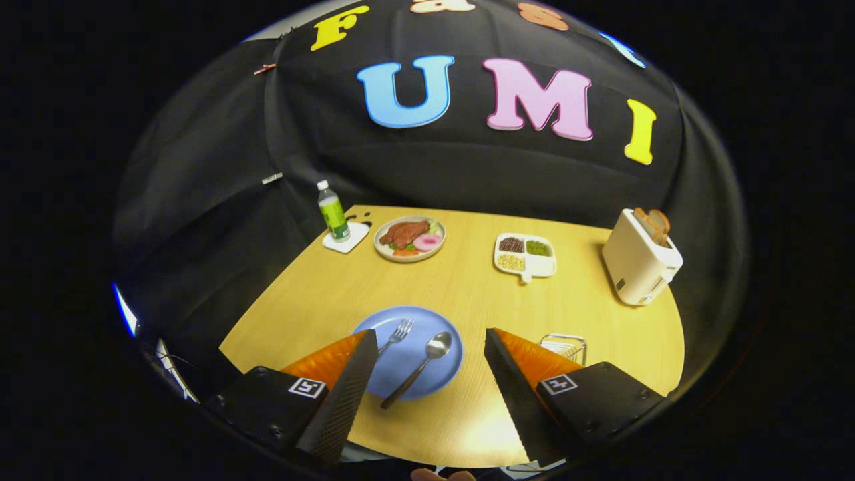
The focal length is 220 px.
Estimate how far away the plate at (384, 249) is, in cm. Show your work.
True span: about 20.9 cm
Edge pixels: (374, 244), (446, 234)
Span in pixels = sqrt((446 - 374)^2 + (244 - 234)^2) = 73 px
Distance = focal length * true span / span in pixels = 220 * 20.9 / 73 = 63.0 cm
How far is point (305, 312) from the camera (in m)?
0.423
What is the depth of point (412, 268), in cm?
53.8
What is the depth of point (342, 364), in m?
0.093
